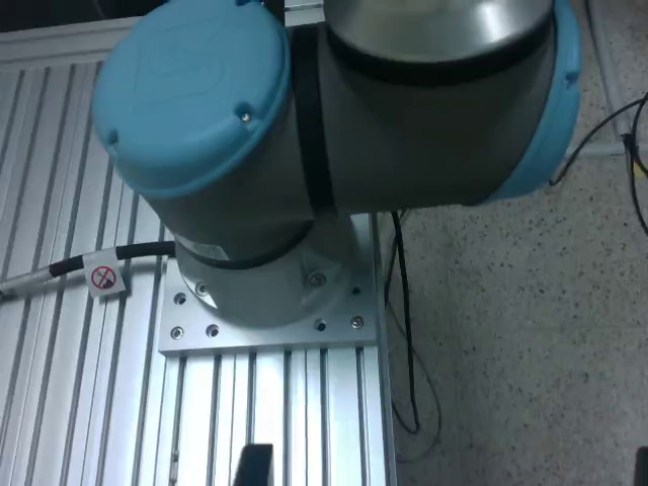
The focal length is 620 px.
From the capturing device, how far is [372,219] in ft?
1.815

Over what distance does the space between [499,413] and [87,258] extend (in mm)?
1000

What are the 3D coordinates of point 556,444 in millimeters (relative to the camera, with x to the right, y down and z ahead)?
(468, 401, 1254)

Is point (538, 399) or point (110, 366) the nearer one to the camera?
point (110, 366)

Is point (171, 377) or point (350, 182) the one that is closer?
point (350, 182)

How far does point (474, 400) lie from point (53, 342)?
966 mm

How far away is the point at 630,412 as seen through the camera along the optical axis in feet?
4.147

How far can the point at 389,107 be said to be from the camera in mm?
299

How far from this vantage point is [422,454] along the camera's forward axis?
4.170ft

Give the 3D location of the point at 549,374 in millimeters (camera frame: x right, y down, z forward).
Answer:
(476, 272, 1313)

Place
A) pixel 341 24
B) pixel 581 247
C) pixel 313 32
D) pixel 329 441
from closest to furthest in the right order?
pixel 341 24, pixel 313 32, pixel 329 441, pixel 581 247

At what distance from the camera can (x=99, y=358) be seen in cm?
53.7

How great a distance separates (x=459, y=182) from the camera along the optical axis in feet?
1.086

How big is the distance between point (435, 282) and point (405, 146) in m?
1.136

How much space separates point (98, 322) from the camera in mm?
551

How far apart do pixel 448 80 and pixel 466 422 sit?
113.3 centimetres

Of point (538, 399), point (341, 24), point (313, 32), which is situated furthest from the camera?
point (538, 399)

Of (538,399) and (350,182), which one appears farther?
(538,399)

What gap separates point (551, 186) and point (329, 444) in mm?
1177

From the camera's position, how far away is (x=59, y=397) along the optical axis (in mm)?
527

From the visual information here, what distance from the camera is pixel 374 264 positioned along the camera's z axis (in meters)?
0.531

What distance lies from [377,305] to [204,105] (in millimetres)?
261

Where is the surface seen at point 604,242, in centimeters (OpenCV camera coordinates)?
(64.5, -0.6, 142.9)
